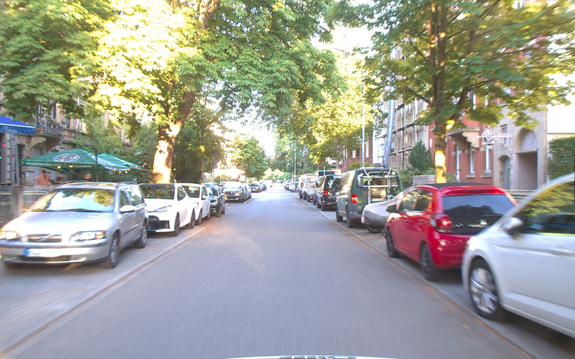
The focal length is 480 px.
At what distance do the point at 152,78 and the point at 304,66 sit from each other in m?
6.05

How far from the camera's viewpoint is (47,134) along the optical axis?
2916 centimetres

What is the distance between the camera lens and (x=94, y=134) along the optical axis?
3494 cm

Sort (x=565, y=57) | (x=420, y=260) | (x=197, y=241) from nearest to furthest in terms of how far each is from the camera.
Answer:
(x=420, y=260) → (x=565, y=57) → (x=197, y=241)

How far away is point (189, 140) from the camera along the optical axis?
3519 centimetres

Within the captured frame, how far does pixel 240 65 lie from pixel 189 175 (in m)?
23.2

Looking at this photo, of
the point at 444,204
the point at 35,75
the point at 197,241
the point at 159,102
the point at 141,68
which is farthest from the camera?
the point at 159,102

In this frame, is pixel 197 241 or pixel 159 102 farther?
pixel 159 102

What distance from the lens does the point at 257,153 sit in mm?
79605

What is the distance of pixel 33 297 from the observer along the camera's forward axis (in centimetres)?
631

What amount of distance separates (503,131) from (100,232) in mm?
23192

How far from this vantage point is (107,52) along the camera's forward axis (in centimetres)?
1437

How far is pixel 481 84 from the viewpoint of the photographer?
40.4ft

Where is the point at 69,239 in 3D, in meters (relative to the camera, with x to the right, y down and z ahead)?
(-3.50, 0.94, 7.62)

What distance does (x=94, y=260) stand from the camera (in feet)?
25.8

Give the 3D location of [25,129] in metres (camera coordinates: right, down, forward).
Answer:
(-12.79, -2.16, 23.21)

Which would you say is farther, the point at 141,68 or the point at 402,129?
the point at 402,129

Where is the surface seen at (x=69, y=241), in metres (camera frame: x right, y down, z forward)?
(-3.52, 0.97, 7.62)

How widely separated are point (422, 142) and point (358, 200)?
20.1 meters

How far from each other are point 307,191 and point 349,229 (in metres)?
24.2

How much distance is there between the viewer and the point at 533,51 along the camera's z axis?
10.9 meters

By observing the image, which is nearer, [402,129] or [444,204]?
[444,204]

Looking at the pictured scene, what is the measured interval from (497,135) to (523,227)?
21.5m
